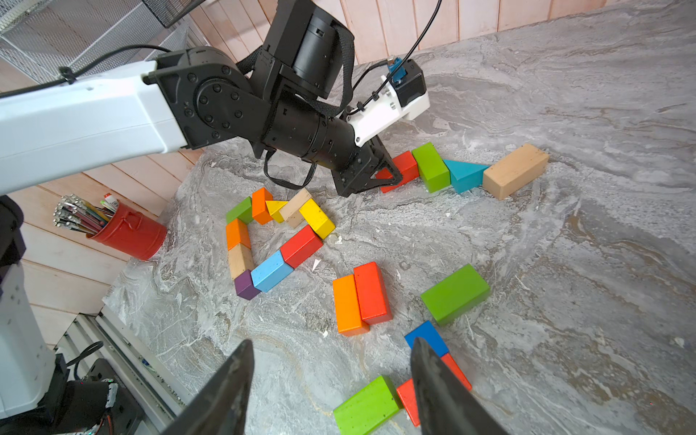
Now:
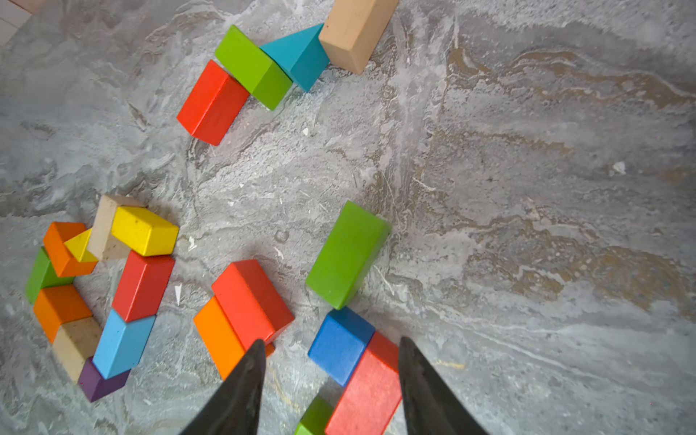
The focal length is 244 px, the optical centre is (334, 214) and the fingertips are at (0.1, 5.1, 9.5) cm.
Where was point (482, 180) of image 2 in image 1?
[567, 300]
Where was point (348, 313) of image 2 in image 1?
[433, 334]
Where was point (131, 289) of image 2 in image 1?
[297, 246]
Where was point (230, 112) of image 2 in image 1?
[402, 181]
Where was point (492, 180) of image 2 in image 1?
[574, 303]
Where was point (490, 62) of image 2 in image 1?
[597, 234]
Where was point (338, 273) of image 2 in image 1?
[440, 305]
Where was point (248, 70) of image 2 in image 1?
[430, 167]
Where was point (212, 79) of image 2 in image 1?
[404, 160]
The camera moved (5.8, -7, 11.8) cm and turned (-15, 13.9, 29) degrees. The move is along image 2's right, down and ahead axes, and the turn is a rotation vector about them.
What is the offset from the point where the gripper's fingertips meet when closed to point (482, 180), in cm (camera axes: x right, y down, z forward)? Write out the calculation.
Match in image 1: (567, 300)
Lens distortion: small, but non-square pixels can throw off triangulation
Estimated depth ~ 15.7 cm
Right of the camera = (x - centre x) * depth / focal length = (482 - 334) * 15.7 / 244 = 9.5 cm
Down from the camera = (y - centre y) * depth / focal length = (180 - 214) * 15.7 / 244 = -2.2 cm
Offset = (right, down, depth) - fingertips = (9.5, -2.2, 15.7) - (0.1, 5.1, 9.5) = (9.4, -7.3, 6.2) cm
Would the fingertips close on that exact spot? no
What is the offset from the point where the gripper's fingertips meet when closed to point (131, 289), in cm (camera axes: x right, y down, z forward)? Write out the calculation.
Match in image 1: (297, 246)
Lens distortion: small
Corrected for the turn = (297, 246) rotated by (15, -13.9, -29) degrees = (241, 214)
Disparity in x = 241 - 131 = 110 px
Pixels from centre = 241 - 334 = -93 px
Depth = (focal length * move right - pixels from centre * move ahead) / disparity = (244 * 5.8 - (-93) * 11.8) / 110 = (1415.2 - (-1097.4)) / 110 = 2512.6 / 110 = 22.8 cm
Right of the camera ~ -18.9 cm
Down from the camera ~ 6.6 cm
Offset = (right, down, depth) - fingertips = (-18.9, 6.6, 22.8) - (0.1, 5.1, 9.5) = (-19.0, 1.5, 13.3) cm
Would the fingertips close on that exact spot? no
